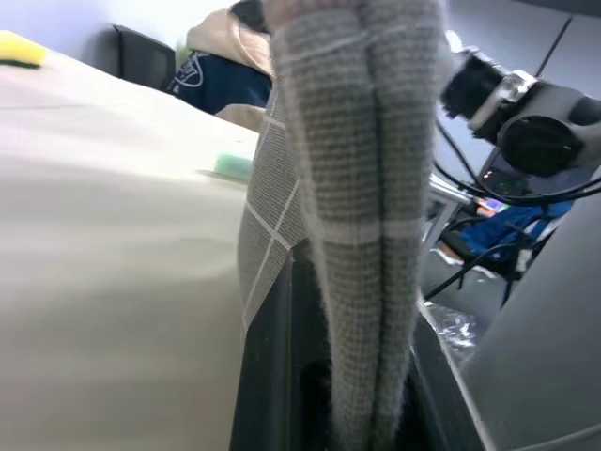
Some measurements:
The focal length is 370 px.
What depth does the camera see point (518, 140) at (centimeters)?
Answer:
32.0cm
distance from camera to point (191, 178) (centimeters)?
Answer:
37.3cm
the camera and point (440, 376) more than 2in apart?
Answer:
Yep
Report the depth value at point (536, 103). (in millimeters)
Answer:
321mm
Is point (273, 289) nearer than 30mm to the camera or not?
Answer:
Nope
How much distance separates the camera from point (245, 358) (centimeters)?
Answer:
6.5cm
